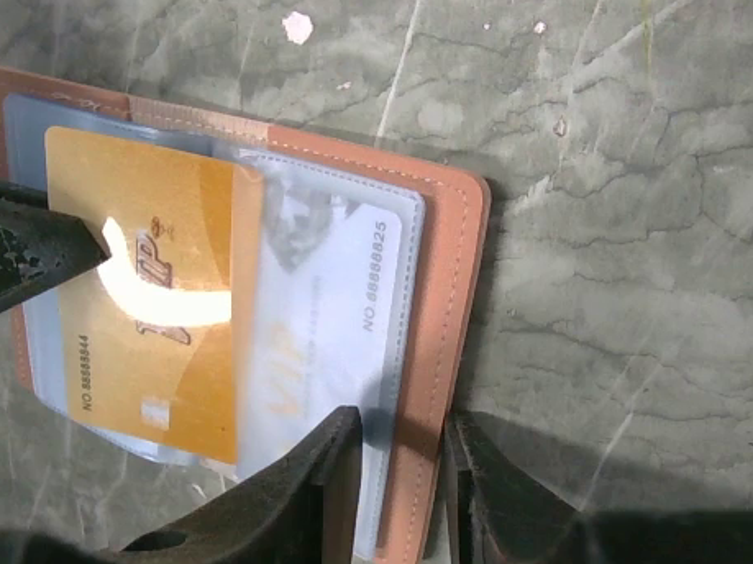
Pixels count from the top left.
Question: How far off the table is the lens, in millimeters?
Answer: 125 millimetres.

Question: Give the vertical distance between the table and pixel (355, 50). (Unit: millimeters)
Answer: 0 millimetres.

